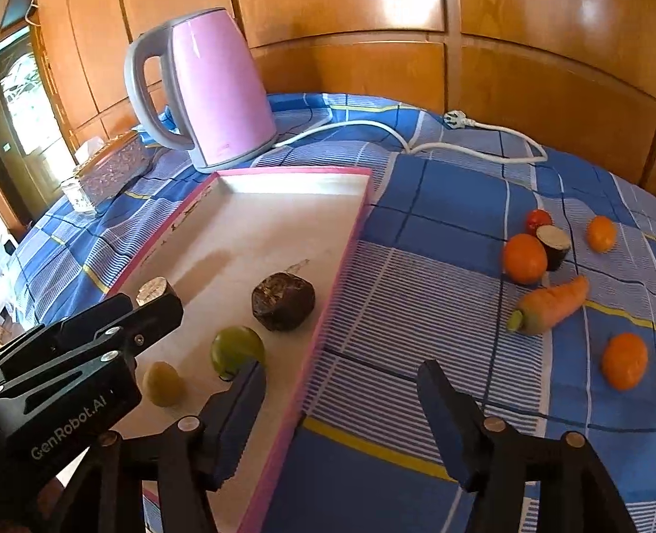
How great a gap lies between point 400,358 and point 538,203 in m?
0.23

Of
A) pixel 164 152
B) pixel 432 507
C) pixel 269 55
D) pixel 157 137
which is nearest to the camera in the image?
pixel 432 507

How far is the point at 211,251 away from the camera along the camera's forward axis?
26.0 cm

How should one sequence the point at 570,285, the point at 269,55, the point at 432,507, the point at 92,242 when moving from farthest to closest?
the point at 269,55, the point at 92,242, the point at 570,285, the point at 432,507

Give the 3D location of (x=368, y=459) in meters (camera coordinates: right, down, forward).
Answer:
(0.020, 0.098, 0.129)

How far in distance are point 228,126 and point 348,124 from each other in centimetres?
18.1

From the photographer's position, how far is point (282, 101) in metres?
0.48

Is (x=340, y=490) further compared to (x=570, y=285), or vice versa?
(x=570, y=285)

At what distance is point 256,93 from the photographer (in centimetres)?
35.3

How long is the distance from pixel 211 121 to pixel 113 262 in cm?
21.6

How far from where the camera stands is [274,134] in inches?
16.14

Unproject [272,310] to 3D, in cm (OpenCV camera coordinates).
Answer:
(-3.3, 2.6, 17.6)

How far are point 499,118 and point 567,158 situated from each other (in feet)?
0.41

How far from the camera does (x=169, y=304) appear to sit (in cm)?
13.4

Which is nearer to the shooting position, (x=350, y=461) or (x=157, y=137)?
(x=350, y=461)

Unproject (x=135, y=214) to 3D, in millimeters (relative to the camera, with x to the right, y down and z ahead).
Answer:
(-287, -81, 374)

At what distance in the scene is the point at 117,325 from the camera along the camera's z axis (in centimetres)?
10.3

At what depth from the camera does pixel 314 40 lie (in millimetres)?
406

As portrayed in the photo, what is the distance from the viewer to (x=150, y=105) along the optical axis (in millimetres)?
279

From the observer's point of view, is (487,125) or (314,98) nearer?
(487,125)

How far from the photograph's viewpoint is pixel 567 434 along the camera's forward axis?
0.179 ft

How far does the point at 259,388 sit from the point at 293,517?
0.08 metres

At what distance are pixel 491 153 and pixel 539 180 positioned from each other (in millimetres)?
70
